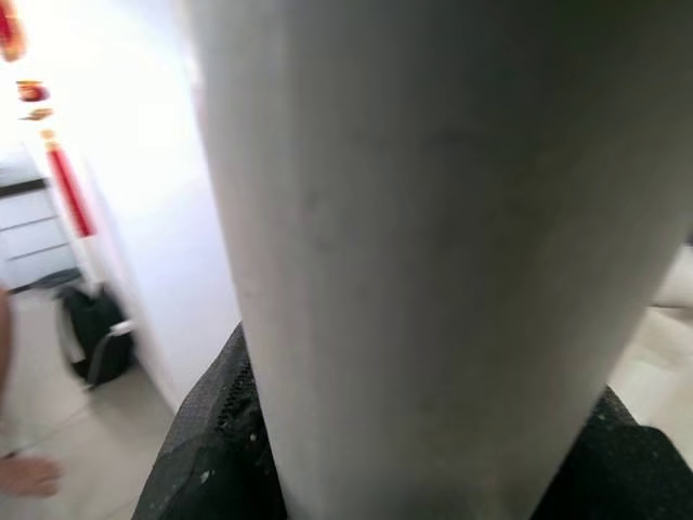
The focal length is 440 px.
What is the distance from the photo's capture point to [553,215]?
4.2 cm

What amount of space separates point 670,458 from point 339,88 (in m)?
0.065

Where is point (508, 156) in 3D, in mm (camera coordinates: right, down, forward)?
(15, -10, 39)

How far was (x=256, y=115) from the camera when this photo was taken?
1.67 inches

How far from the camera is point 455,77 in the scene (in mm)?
37

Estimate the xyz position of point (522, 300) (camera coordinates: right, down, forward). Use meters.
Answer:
(0.019, 0.004, 0.047)

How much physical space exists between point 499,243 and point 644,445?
1.65 inches

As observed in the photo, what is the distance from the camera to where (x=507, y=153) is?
0.039 meters

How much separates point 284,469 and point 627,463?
47mm

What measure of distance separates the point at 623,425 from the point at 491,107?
52mm

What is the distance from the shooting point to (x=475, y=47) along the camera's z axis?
36 millimetres

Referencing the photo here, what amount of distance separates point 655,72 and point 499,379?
1.37 inches

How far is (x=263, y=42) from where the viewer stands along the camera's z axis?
0.125ft

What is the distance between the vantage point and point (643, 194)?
0.044m

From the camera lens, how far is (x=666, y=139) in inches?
1.61

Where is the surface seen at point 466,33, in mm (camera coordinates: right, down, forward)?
(10, -19, 35)

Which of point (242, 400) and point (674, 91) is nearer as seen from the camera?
point (674, 91)

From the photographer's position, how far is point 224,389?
0.065m

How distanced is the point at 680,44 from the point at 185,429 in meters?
0.069

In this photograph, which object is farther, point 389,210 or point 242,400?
point 242,400
